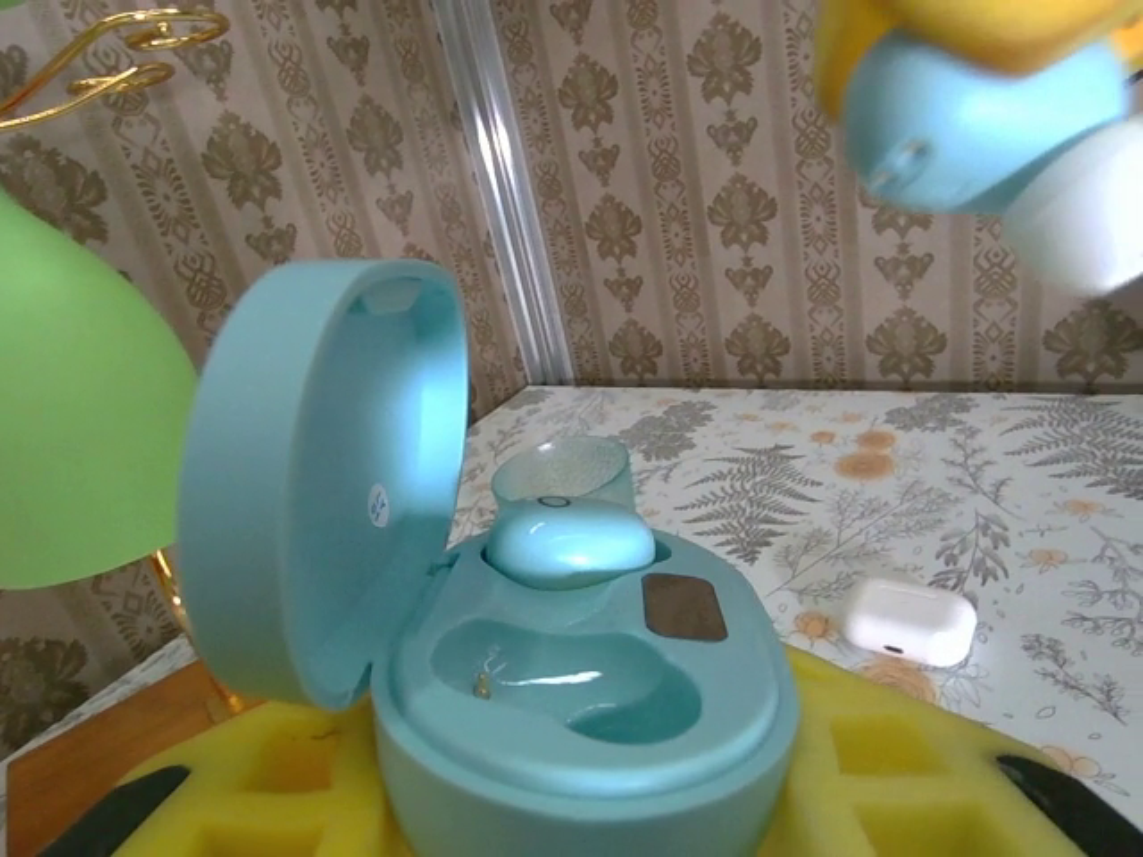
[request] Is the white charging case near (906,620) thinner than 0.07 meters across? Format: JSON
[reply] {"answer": true}
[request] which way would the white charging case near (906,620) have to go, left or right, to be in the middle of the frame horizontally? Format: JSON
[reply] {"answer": "left"}
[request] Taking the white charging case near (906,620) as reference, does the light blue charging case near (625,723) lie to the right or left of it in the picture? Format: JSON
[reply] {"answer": "left"}
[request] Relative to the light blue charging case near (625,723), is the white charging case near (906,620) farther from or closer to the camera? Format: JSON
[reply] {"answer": "farther"}
